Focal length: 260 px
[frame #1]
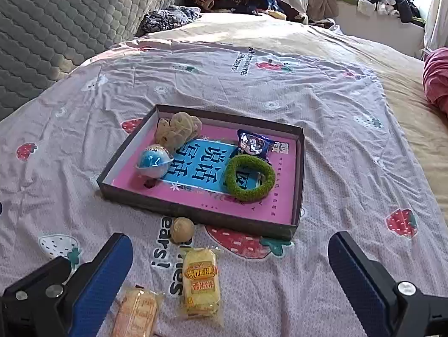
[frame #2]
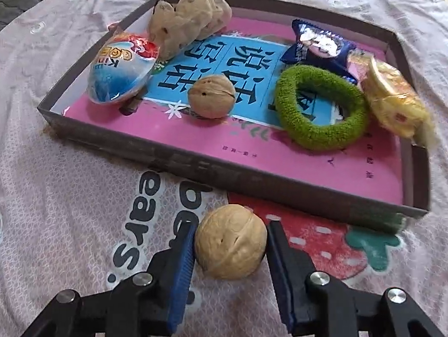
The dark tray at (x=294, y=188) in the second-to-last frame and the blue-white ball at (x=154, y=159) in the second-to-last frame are 0.221 m apart.
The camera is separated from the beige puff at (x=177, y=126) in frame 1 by 0.448 m.
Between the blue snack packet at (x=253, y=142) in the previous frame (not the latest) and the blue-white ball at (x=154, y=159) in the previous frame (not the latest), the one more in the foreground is the blue-white ball.
